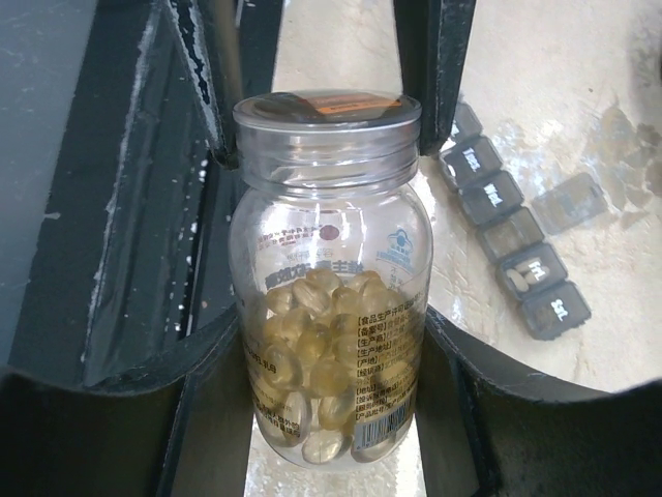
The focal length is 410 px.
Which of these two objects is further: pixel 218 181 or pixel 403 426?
pixel 218 181

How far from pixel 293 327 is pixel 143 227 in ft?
0.79

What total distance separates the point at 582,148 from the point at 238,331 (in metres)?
0.30

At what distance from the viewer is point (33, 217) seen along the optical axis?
291 millimetres

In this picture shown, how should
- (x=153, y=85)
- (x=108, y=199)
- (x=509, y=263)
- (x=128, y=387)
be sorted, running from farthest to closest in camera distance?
(x=153, y=85), (x=108, y=199), (x=509, y=263), (x=128, y=387)

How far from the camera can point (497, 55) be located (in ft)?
1.05

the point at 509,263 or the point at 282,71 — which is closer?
the point at 509,263

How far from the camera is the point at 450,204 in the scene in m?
0.30

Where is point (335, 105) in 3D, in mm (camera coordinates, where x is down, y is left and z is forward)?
(-30, 1, 82)

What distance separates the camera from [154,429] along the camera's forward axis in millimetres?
61

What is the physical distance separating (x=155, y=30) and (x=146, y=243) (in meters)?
0.17

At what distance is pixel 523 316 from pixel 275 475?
0.635ft

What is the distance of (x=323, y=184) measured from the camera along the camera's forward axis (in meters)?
0.08

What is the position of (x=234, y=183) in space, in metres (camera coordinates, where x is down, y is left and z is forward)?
(-0.054, 0.080, 0.311)

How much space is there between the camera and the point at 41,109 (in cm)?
30.8

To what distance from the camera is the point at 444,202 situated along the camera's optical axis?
0.979 ft

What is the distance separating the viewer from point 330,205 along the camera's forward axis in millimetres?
81
